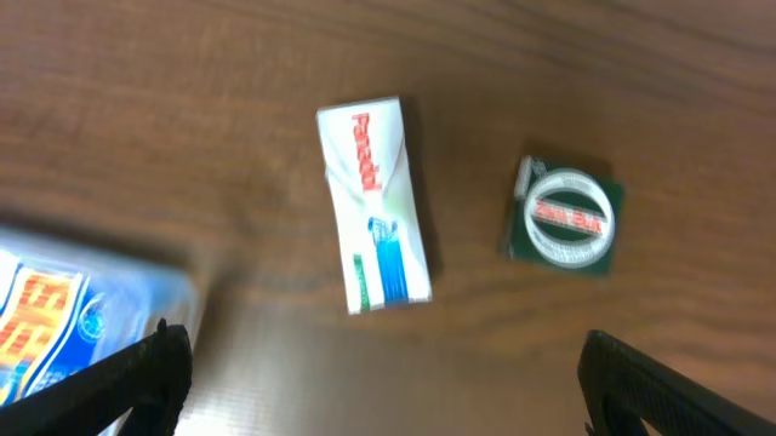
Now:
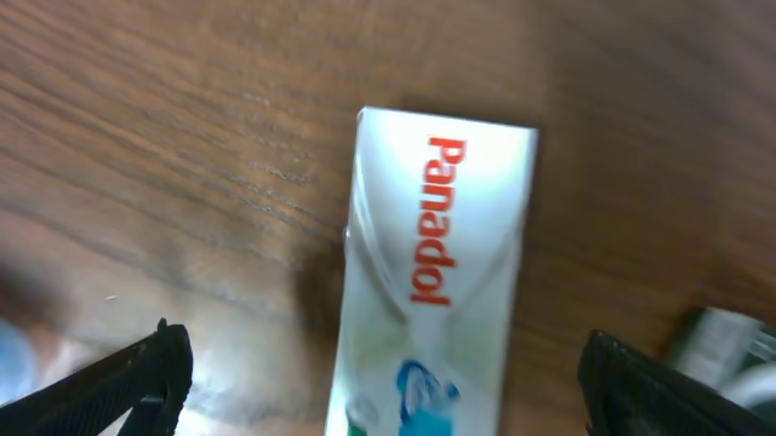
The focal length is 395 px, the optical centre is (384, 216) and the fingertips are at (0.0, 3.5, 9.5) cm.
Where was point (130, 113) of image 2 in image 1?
[200, 152]
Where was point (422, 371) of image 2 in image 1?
[378, 220]
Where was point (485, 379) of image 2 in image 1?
[409, 216]
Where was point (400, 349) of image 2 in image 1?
[365, 214]
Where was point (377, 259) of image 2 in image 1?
[343, 177]
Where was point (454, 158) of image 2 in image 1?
[364, 122]
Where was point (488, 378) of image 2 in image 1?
[410, 215]
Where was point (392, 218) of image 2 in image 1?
[345, 156]
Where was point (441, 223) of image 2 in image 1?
[367, 152]
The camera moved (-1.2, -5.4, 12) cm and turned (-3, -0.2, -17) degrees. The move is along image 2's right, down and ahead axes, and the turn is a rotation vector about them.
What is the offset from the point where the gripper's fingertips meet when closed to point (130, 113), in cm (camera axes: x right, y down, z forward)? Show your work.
In image 1: (200, 152)
Lens distortion: small
Corrected for the turn = (200, 152) rotated by (3, 0.2, 17) degrees = (229, 79)
Disparity in x = 229 - 130 = 99 px
Pixels from centre = 229 - 384 = -155 px
Depth = (focal length * move right - pixels from centre * move ahead) / disparity = (395 * (-1.2) - (-155) * 12) / 99 = (-474 - (-1860)) / 99 = 1386 / 99 = 14.0 cm
Right of the camera = (x - centre x) * depth / focal length = (130 - 384) * 14.0 / 395 = -9.0 cm
Down from the camera = (y - centre y) * depth / focal length = (113 - 216) * 14.0 / 395 = -3.7 cm
Offset = (right, down, depth) - fingertips = (-9.0, -3.7, 14.0) - (0.0, 3.5, 9.5) = (-9.0, -7.2, 4.5) cm
Between the fingers? no
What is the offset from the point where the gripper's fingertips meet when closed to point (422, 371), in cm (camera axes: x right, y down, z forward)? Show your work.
In image 1: (378, 220)
Lens distortion: small
Corrected for the turn = (378, 220) rotated by (3, 0.2, 17) degrees = (381, 198)
Disparity in y = 198 - 371 = -173 px
Pixels from centre = 198 - 216 = -18 px
Depth = (focal length * move down - pixels from centre * move ahead) / disparity = (395 * (-5.4) - (-18) * 12) / (-173) = (-2133 - (-216)) / (-173) = -1917 / (-173) = 11.1 cm
Right of the camera = (x - centre x) * depth / focal length = (422 - 384) * 11.1 / 395 = 1.1 cm
Down from the camera = (y - centre y) * depth / focal length = (371 - 216) * 11.1 / 395 = 4.4 cm
Offset = (right, down, depth) - fingertips = (1.1, 4.4, 11.1) - (0.0, 3.5, 9.5) = (1.1, 0.9, 1.6) cm
Between the fingers? maybe
